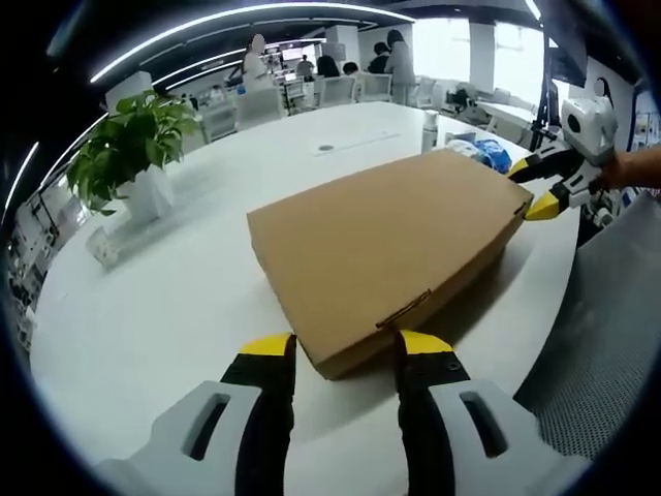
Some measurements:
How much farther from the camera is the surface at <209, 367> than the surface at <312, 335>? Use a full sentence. Compared with the surface at <312, 335>, the surface at <209, 367> is farther from the lens by 0.063 m.
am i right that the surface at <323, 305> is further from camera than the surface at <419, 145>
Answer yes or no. No.
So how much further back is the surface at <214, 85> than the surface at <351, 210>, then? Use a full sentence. How much farther the surface at <214, 85> is than the surface at <351, 210> from the camera: 3.981 m.
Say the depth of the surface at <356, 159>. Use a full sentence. In camera coordinates, the surface at <356, 159> has a depth of 0.474 m.
